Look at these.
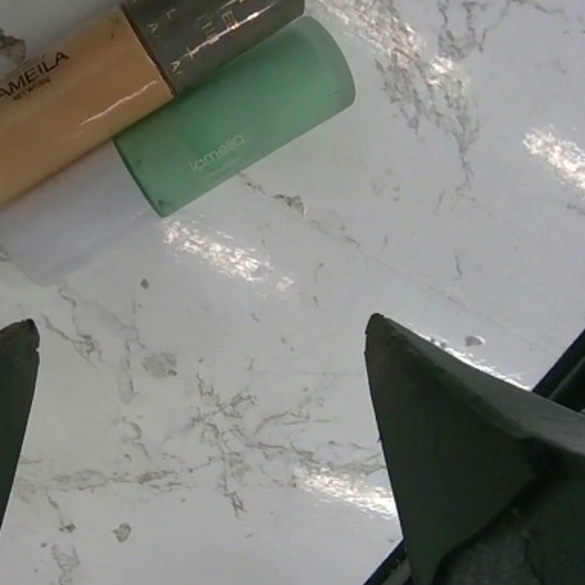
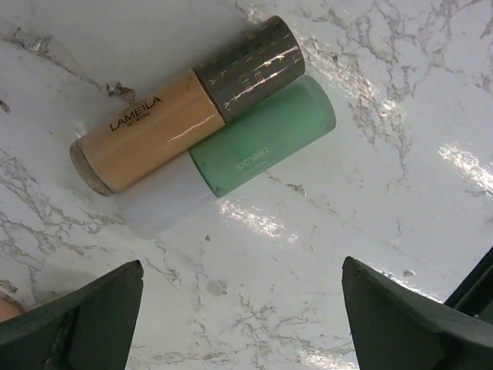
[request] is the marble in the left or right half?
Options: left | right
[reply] right
